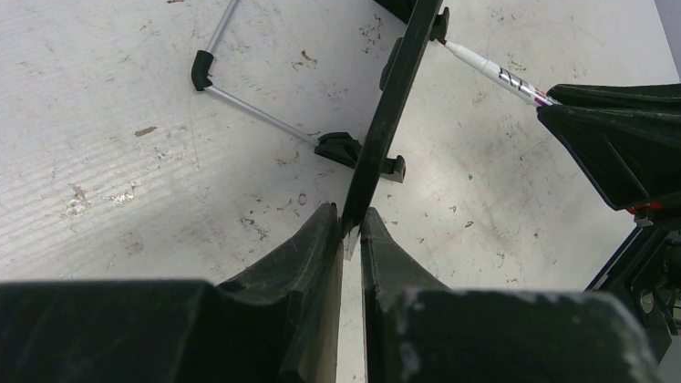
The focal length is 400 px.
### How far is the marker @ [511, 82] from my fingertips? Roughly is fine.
16 cm

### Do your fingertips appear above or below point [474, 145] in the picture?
below

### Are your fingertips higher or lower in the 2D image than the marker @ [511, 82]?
lower

